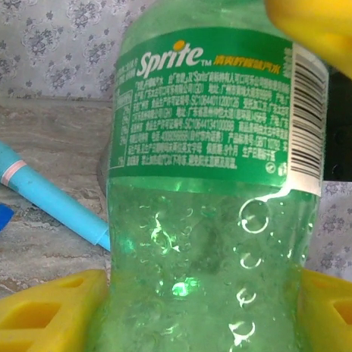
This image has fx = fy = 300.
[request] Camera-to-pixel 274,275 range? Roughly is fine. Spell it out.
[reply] Six centimetres.
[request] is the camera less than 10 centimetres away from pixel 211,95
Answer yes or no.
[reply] Yes.
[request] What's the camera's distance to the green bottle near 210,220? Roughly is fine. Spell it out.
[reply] Six centimetres.
